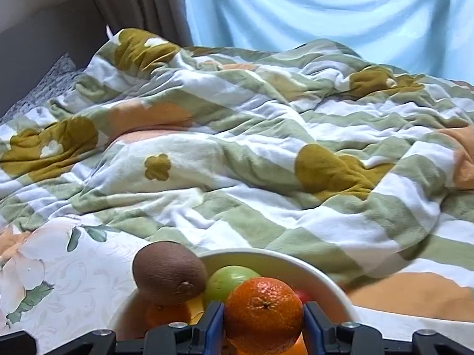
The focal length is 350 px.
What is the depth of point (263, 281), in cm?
13.3
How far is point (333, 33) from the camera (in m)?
1.17
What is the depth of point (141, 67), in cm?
90.4
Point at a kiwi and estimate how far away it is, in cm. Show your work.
Pixel: (168, 274)
Endpoints: (157, 241), (181, 303)
Size in the image = √((181 - 157)² + (303 - 241)²) = 66 px
Real size ≈ 4.8 cm
Distance = focal length · real size / size in the image = 350 · 4.8 / 66 = 25.5 cm
